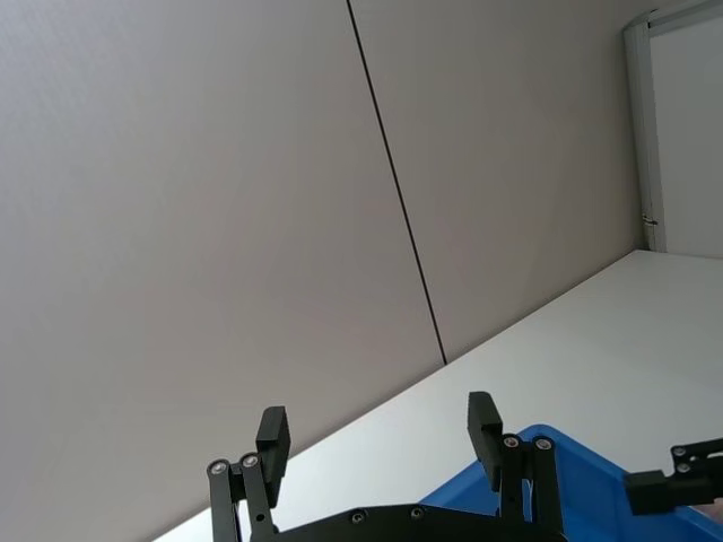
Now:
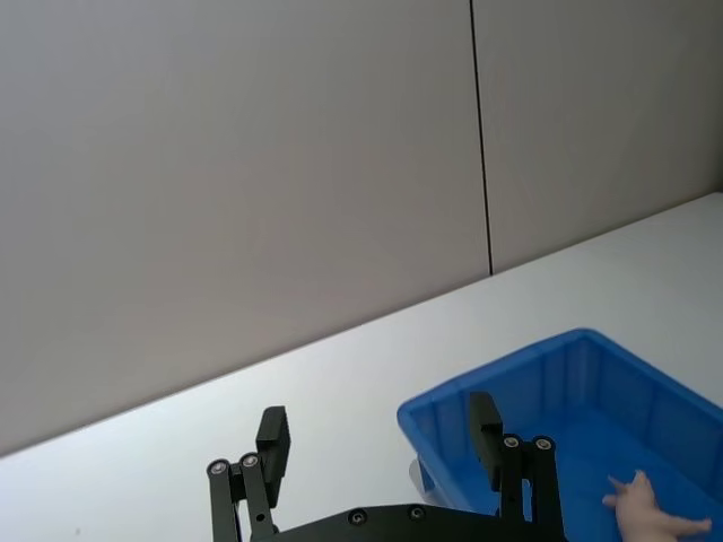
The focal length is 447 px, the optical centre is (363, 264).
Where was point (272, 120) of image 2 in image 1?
[203, 254]
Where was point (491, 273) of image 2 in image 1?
[445, 362]
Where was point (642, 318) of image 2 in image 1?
[592, 393]
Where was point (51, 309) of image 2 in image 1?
out of view
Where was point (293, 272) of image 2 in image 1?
[242, 400]
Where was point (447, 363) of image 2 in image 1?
[412, 473]
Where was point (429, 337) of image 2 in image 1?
[391, 444]
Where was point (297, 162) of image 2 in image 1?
[233, 289]
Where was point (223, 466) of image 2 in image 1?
on the gripper
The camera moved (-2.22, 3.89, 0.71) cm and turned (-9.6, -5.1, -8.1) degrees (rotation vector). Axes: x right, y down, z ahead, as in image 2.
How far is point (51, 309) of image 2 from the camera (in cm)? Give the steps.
Match in image 1: out of view, so can't triangulate
Depth by eye ~ 42.2 cm
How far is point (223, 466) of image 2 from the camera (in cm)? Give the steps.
Match in image 1: it moves with the camera, so can't triangulate
Depth by eye ~ 15.3 cm
